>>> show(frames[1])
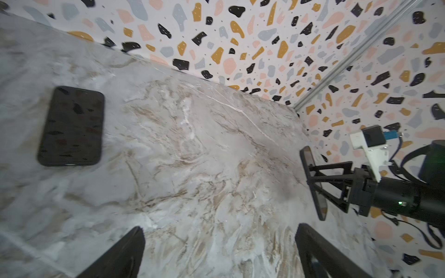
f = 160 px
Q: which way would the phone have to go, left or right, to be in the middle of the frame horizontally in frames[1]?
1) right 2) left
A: 1) right
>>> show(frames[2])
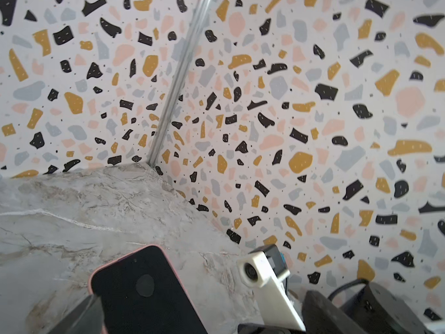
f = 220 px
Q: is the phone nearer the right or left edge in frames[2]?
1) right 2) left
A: 2) left
